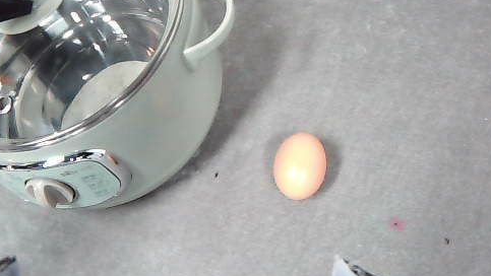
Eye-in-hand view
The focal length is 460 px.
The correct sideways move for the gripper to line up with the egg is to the right.
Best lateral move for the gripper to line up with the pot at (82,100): left.
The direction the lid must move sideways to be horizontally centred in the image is right.
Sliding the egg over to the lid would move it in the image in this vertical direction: up.
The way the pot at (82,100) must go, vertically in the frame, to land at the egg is down.
